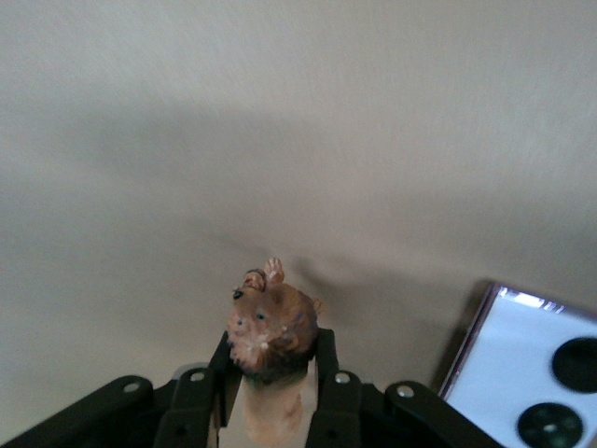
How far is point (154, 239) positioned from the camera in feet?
0.694

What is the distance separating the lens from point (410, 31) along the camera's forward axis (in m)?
0.161

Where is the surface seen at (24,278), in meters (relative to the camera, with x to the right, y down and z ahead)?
(-0.183, 0.034, 0.237)

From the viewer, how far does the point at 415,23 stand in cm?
16.0

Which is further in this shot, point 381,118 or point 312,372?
point 312,372

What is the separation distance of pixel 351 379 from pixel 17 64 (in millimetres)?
239

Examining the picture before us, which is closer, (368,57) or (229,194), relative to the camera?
(368,57)

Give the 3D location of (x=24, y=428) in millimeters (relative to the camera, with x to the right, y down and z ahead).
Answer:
(-209, 152, 272)

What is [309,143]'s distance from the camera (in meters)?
0.181

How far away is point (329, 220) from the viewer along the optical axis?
0.189 meters

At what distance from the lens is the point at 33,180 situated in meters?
0.217

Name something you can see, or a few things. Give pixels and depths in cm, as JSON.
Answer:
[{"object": "reddish-brown lion statue", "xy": [270, 322], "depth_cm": 13.0}]

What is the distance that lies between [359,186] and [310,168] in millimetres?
27

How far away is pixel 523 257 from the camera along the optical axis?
0.577 feet

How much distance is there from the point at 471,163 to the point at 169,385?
0.158 m

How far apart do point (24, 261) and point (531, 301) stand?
0.969 ft

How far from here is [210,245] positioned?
0.675ft

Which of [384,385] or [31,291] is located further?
[31,291]
